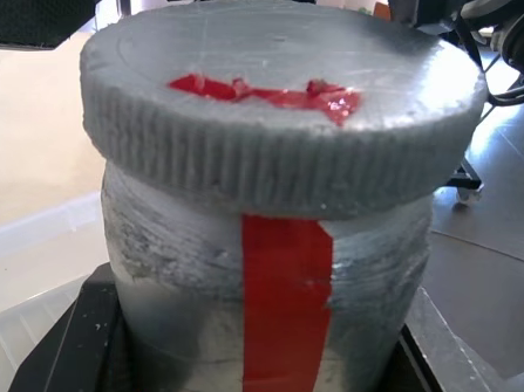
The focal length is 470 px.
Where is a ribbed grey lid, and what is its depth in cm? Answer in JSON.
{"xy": [258, 157], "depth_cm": 4.9}
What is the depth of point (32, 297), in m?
0.242
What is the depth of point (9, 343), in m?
0.220
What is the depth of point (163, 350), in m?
0.064
